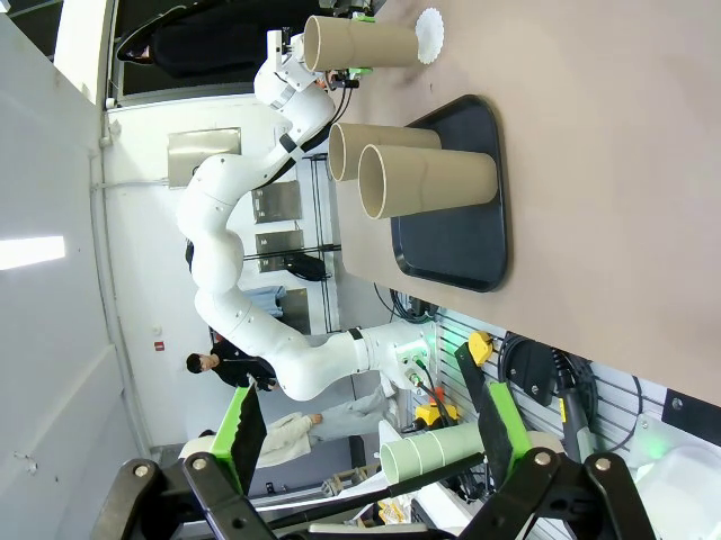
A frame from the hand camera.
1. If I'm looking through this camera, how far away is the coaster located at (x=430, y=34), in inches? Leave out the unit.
21.9
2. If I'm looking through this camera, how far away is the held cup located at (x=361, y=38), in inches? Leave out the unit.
20.1
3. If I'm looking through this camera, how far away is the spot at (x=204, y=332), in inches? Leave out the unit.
164.3
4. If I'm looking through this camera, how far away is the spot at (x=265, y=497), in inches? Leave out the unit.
184.2
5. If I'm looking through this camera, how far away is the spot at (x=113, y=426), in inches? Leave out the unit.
126.4
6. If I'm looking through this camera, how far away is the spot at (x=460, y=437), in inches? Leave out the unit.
28.5
